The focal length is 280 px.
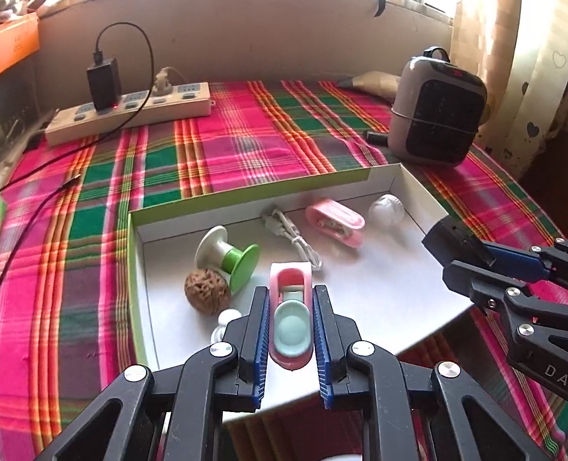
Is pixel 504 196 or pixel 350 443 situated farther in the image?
pixel 504 196

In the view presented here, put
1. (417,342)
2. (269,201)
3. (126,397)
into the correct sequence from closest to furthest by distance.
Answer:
(126,397) < (417,342) < (269,201)

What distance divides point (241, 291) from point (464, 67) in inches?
23.03

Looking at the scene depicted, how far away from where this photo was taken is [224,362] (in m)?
0.073

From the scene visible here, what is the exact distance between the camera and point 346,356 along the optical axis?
0.075m

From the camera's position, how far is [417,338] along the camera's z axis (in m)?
0.173

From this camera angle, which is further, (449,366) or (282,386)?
(282,386)

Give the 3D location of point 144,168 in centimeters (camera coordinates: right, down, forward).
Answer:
(-14.7, -6.5, 26.7)

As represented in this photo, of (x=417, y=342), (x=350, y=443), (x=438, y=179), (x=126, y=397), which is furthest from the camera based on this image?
(x=438, y=179)

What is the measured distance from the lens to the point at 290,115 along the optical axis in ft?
1.233

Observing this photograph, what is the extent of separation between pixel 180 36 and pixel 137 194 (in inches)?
13.72

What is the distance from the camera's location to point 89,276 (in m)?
0.179

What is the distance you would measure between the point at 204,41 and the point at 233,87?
0.373 feet

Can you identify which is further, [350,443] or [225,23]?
[225,23]

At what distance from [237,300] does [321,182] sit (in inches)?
4.55

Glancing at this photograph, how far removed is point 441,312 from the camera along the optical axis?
0.187 metres

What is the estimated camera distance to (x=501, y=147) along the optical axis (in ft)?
2.304

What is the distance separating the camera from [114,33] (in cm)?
34.1

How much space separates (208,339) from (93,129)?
1.076ft

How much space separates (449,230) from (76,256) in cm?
27.2

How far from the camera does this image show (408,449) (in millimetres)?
41

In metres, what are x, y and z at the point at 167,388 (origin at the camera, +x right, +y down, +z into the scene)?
(-0.032, 0.044, 0.065)

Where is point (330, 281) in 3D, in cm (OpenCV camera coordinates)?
(3.3, 3.7, 19.9)
